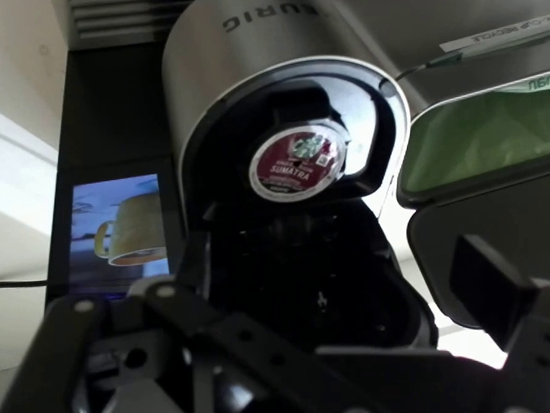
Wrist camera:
<question>What's the grasp width for the maroon-topped coffee pod in centimeters?</question>
<answer>5.1 cm.</answer>
<question>distance from the maroon-topped coffee pod seen at (300, 162) to the coffeemaker seen at (248, 38) in centimeters?</question>
<answer>6.4 cm.</answer>
<question>Which is closer: the coffeemaker, the bin?</question>
<answer>The coffeemaker.</answer>
